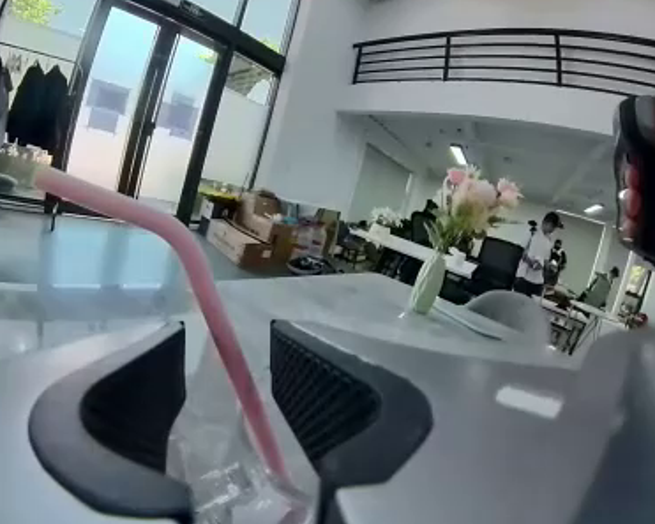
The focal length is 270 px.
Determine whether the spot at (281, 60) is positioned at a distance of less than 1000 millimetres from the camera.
No.

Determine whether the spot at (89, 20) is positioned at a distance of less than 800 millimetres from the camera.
No.

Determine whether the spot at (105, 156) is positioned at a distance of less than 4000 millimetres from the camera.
Yes.

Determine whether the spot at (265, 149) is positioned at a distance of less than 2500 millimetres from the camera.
No.

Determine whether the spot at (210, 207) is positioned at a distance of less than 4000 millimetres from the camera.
Yes.

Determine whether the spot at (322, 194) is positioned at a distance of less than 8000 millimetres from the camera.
Yes.

